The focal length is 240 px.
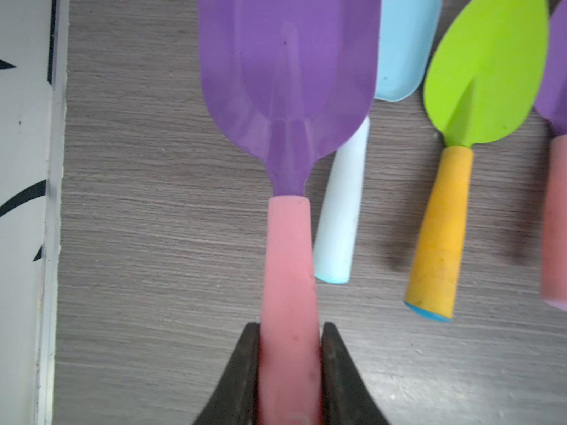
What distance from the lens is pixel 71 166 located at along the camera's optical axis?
0.181 meters

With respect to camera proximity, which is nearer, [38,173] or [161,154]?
[161,154]

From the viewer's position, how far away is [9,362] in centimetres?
23.3

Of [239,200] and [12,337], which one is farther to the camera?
[12,337]

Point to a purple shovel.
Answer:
[289,74]

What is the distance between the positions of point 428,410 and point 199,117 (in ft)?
0.850

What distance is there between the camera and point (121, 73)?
17.5cm

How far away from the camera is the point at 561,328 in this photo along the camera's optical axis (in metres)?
0.167

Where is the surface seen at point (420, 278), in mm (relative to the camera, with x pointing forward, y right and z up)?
(143, 82, -37)

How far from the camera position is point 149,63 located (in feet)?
0.567

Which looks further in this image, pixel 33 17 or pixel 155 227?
pixel 33 17

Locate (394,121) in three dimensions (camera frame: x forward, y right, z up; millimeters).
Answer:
(164, 78, 60)

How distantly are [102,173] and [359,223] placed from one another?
0.195 m

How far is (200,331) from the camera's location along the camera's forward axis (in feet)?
0.589

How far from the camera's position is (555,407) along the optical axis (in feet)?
0.558

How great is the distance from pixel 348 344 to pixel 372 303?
1.30 inches

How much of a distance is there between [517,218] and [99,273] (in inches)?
12.09

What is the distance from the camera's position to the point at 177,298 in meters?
0.180
